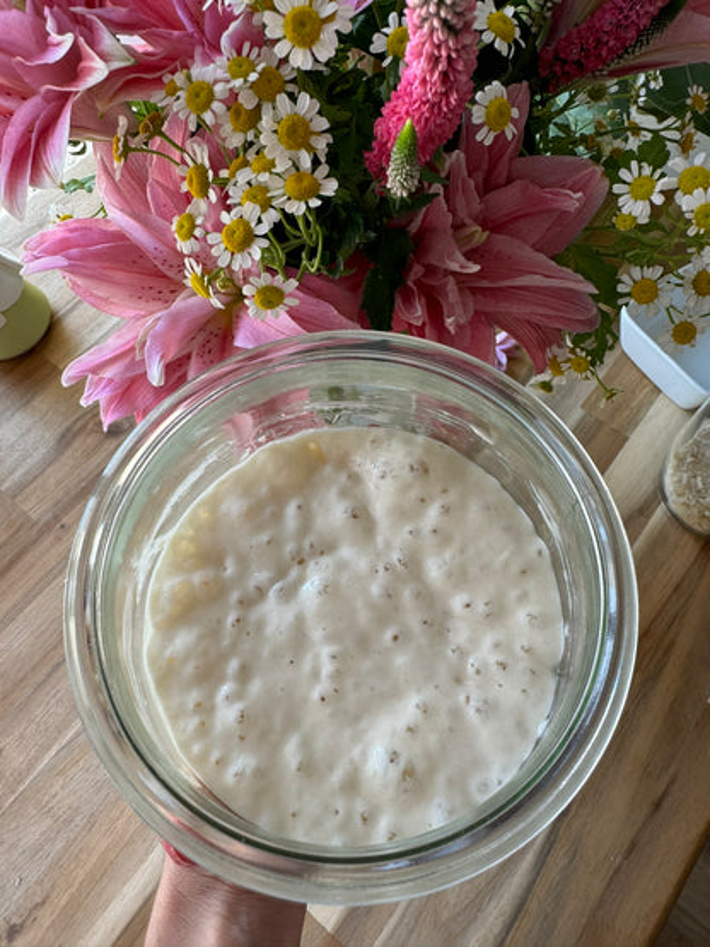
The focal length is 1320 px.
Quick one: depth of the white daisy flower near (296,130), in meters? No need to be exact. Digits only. 0.41
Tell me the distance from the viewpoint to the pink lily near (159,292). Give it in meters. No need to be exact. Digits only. 0.46
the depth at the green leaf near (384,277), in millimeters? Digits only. 446
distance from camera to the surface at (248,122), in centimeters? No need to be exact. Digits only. 42
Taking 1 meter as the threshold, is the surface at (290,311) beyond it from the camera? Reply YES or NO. NO.
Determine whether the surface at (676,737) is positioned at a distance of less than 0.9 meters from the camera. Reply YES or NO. YES.
